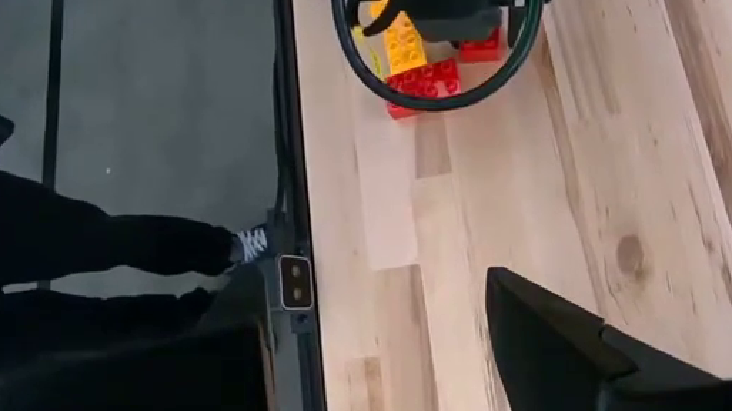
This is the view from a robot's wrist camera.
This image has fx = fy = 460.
| depth at the point at (x=605, y=189) (centimetres) | 33 |
| camera range to the point at (x=617, y=316) (centimetres) | 32 |
| depth order the point at (x=89, y=76) vs the point at (x=552, y=363) - farther | point at (x=89, y=76) |
| sensor-to-point at (x=278, y=277) distance (centimetres) | 36 |
| the point at (x=180, y=204) distance to camera (centimetres) | 159 |
| camera depth of the point at (x=154, y=199) (centimetres) | 164 |
